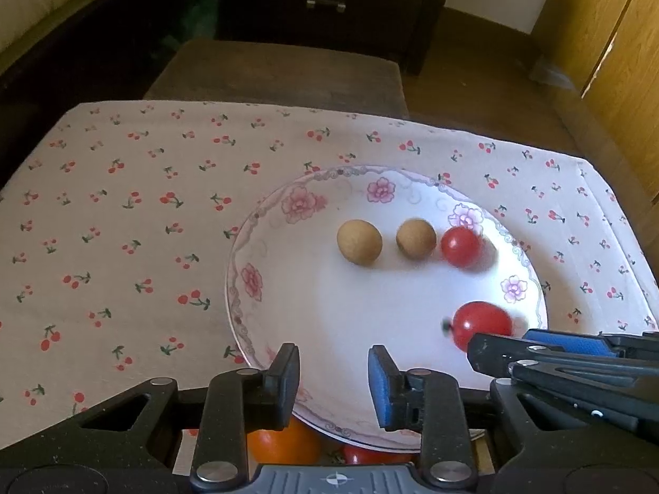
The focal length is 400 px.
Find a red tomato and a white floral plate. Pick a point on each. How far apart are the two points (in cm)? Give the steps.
Red tomato: pixel (459, 243), depth ≈ 24.0 cm
White floral plate: pixel (291, 288), depth ≈ 22.7 cm
Offset across the image ≈ 10.6 cm
Depth offset = 24.0 - 22.7 = 1.3 cm
Total distance = √(offset across the image² + depth offset²) = √(10.6² + 1.3²) = 10.7 cm
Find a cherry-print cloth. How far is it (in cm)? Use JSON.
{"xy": [86, 286], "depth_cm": 21.0}
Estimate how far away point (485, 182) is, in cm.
32.9
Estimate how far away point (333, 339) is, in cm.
21.6
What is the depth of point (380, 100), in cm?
39.4
